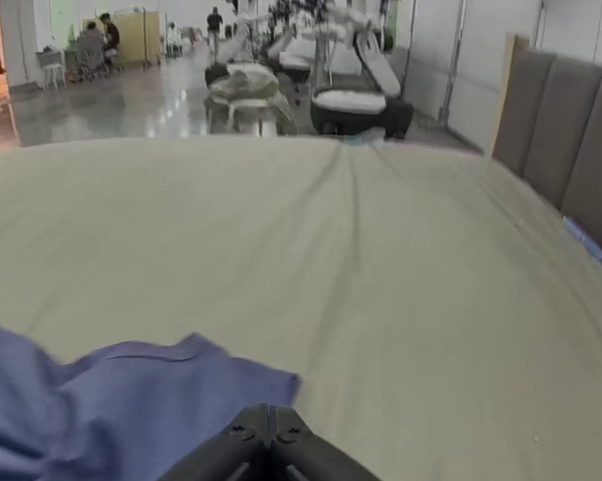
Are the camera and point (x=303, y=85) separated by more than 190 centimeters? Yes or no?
Yes

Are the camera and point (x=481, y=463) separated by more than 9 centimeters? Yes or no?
Yes

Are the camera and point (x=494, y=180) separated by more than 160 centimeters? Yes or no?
No

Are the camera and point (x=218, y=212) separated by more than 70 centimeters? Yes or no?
No

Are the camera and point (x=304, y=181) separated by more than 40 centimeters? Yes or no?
Yes

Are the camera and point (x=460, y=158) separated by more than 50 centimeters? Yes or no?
Yes

